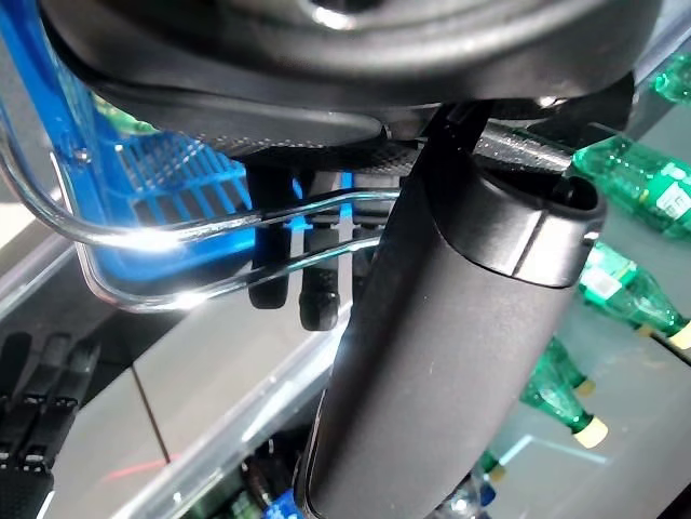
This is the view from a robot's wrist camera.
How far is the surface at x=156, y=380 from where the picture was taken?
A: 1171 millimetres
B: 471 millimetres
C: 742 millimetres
C
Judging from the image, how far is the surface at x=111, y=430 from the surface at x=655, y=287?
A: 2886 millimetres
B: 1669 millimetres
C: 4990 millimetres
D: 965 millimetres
D
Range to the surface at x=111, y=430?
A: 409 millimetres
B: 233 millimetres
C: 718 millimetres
C
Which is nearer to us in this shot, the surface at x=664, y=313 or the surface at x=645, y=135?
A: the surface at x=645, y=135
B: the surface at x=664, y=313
B
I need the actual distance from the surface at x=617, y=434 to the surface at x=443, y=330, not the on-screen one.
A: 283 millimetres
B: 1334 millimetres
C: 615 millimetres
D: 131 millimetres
C
